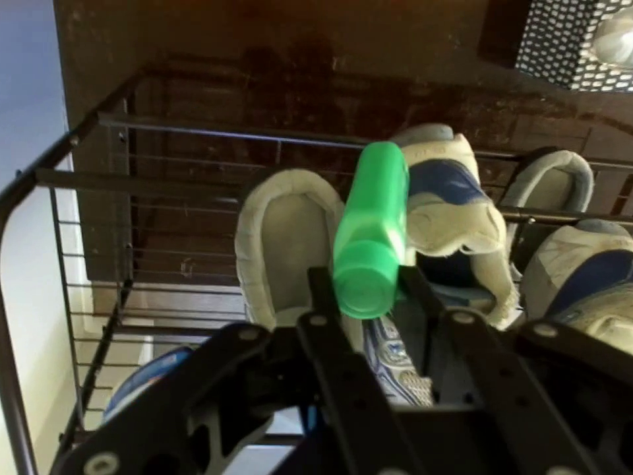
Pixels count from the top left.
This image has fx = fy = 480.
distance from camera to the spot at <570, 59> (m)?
0.575 m
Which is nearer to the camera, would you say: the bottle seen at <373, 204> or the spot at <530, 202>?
The bottle seen at <373, 204>
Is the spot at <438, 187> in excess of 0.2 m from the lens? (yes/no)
Yes
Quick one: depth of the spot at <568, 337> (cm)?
12.2 cm
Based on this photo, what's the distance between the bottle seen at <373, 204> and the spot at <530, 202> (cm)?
46.1 cm
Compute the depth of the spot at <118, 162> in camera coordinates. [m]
0.657 m
